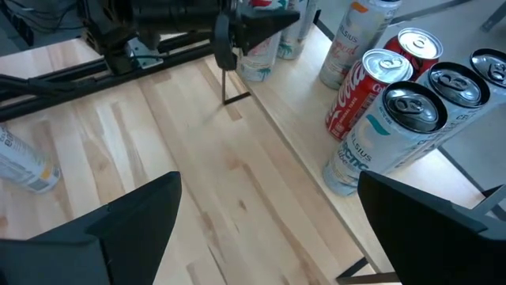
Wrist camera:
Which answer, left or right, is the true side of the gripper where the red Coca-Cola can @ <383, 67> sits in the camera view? right
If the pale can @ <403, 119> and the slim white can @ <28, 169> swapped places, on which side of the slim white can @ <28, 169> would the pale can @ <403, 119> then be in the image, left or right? left
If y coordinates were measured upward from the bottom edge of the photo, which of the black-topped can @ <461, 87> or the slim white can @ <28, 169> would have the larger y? the black-topped can
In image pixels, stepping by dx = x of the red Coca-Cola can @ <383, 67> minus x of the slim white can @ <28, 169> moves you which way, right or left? right
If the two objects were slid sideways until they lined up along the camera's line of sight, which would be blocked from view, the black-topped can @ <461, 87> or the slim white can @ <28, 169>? the slim white can
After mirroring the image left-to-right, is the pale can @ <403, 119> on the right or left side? left
